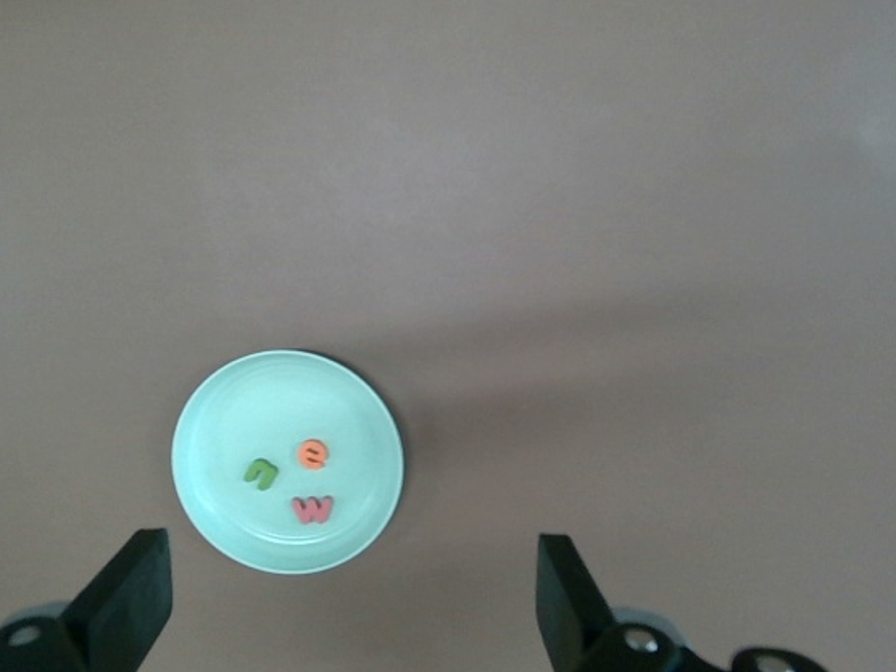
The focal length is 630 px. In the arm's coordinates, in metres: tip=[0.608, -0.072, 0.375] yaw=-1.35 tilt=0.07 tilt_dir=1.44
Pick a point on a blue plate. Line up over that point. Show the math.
Blue plate: at (290, 505)
Where the gripper would land: (411, 347)
Offset right in the image: about -0.110 m
Offset up in the image: about -0.141 m
Image right, in the arm's axes = (cos(yaw), sin(yaw)) = (cos(-1.35), sin(-1.35)) = (0.219, -0.976)
Image up, in the arm's axes = (-sin(yaw), cos(yaw)) = (0.976, 0.219)
Move = offset right * image right + offset up * image up = -0.110 * (0.219, -0.976) + (-0.141) * (0.976, 0.219) = (-0.162, 0.076) m
Target = tip + move = (0.608, -0.072) + (-0.162, 0.076) = (0.446, 0.004) m
Length of the move = sqrt((-0.162)^2 + 0.076^2) = 0.179 m
Lined up to begin with (within 0.02 m)? 0.179 >= 0.02, so no
